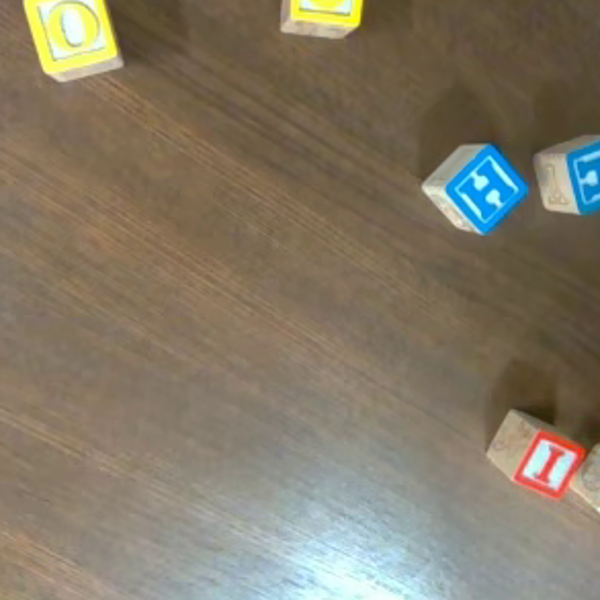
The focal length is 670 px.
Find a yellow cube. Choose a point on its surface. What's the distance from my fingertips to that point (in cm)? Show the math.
Where the fingertips would meet: pixel (272, 529), depth: about 9.5 cm
Yellow cube: pixel (66, 13), depth: about 26.1 cm
Forward = object depth - fingertip depth = 26.1 - 9.5 = 16.6 cm
Right of the fingertips: about -8.3 cm
Down from the fingertips: about -14.5 cm
Distance = sqrt(forward^2 + right^2 + down^2) = sqrt(16.6^2 + (-8.3)^2 + (-14.5)^2) = 23.6 cm
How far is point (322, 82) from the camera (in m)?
0.310
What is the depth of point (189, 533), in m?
0.345
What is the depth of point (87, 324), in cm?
31.7
